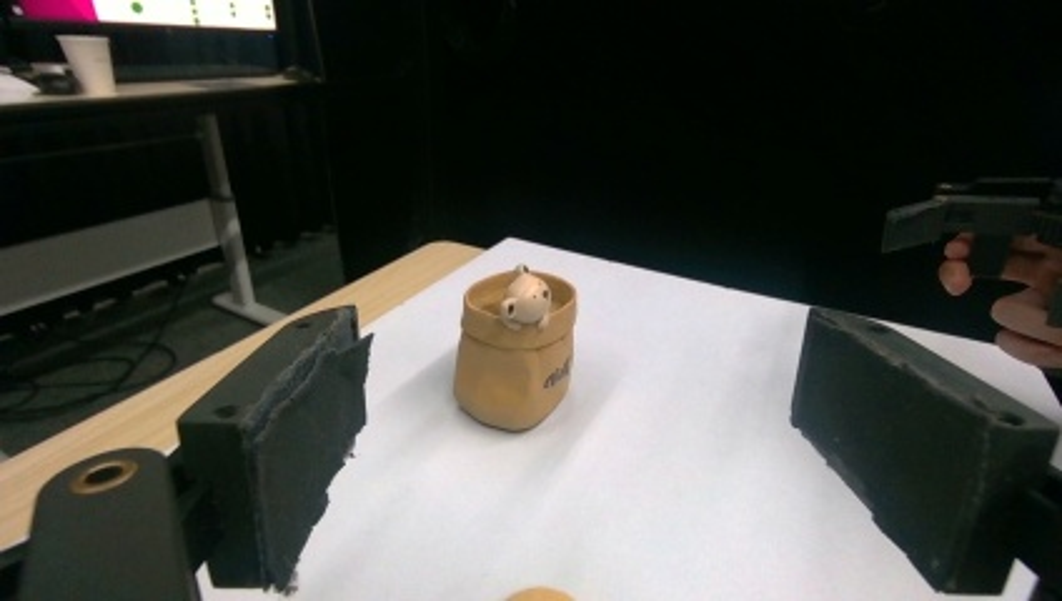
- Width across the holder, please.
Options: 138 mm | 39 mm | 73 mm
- 73 mm
